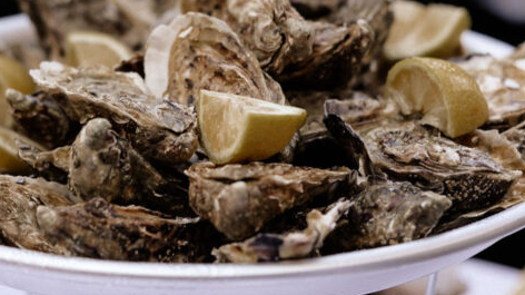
(1) How far from the oyster shell at (423,159) is the yellow lemon slice at (244,126)?
Solution: Approximately 11.5 cm
(2) How far should the jaws open to grab the yellow lemon slice at (244,126)?
Solution: Approximately 3.3 cm
(3) Give an estimate of the overall length of the oyster shell at (423,159).
Solution: Approximately 10.9 cm
